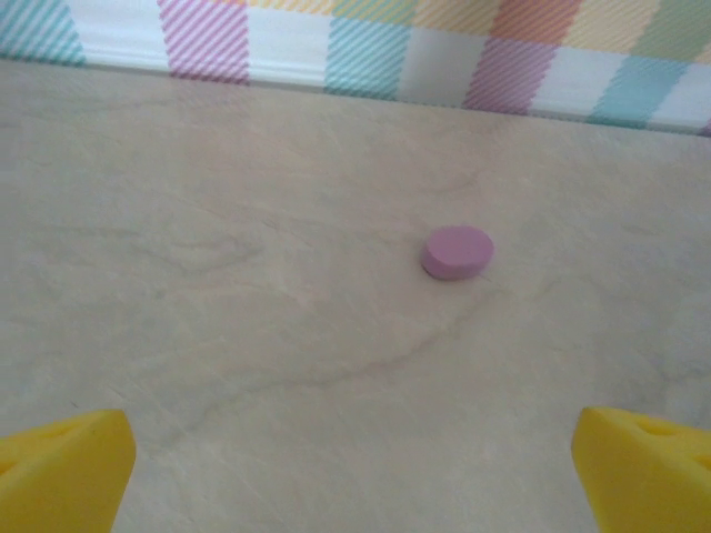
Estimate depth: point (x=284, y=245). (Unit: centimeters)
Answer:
36.1 centimeters from the camera.
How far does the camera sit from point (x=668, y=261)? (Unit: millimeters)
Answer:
Roughly 419 millimeters.
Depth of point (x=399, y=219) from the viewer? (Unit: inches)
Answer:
Maybe 15.7 inches.
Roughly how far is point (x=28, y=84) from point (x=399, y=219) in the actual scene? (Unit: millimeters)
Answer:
It's about 401 millimeters.
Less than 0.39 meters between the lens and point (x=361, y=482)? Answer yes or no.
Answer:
yes
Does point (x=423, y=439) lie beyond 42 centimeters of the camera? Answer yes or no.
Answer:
no
